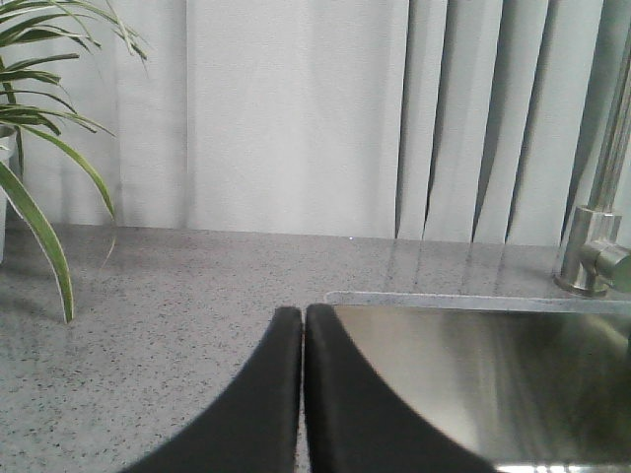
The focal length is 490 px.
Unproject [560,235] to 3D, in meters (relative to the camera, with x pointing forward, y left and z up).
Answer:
(0.701, -0.370, -0.026)

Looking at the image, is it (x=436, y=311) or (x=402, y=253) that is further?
(x=402, y=253)

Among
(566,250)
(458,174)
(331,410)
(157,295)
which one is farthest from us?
(458,174)

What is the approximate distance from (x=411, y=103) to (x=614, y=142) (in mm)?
234

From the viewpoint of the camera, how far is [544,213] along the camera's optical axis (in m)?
0.692

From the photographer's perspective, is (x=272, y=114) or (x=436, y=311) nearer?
(x=436, y=311)

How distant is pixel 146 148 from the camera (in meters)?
0.627

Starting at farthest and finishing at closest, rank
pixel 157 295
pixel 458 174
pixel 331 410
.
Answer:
pixel 458 174
pixel 157 295
pixel 331 410

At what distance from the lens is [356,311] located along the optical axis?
0.479 meters

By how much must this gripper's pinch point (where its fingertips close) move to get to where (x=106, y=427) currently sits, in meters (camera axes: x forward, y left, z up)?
(0.179, 0.119, -0.098)

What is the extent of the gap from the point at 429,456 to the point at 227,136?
0.595 meters

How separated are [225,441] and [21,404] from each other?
1.018 ft

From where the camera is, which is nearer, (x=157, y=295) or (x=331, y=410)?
(x=331, y=410)

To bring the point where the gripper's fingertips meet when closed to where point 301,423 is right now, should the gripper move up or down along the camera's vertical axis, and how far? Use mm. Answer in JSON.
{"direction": "down", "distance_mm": 85}

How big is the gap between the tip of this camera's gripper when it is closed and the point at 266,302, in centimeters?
36.1

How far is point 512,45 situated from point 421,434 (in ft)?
2.168

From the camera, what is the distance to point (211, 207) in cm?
65.2

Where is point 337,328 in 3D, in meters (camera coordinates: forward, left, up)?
(0.101, -0.007, -0.023)

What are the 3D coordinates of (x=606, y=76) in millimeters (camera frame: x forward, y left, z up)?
(638, -398, 184)

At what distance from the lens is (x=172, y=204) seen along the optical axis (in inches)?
25.49

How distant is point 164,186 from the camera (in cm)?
64.1

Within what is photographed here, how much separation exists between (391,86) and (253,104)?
0.586ft

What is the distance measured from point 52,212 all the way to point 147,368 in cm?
36.7

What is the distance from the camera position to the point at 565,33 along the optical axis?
615mm

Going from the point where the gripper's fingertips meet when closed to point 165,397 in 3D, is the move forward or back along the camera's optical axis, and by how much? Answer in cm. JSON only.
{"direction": "forward", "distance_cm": 21.0}

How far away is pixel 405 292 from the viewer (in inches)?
21.27

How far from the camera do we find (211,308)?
1.489 feet
